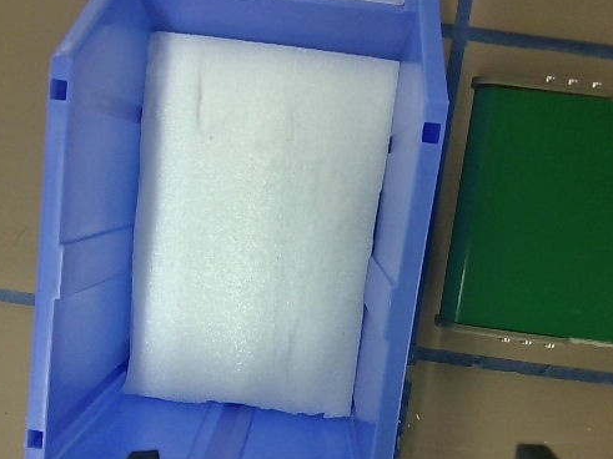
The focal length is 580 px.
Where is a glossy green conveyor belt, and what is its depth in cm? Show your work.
Location: (568, 238)
Edges: (561, 335), (589, 96)
Span in the image = sqrt((589 - 561)^2 + (335 - 96)^2) = 241 px
Actual span: about 15.2 cm
Distance = focal length * actual span / span in the image = 580 * 15.2 / 241 = 36.6 cm
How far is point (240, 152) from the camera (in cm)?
40.6
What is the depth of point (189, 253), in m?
0.416
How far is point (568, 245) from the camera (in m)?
0.368
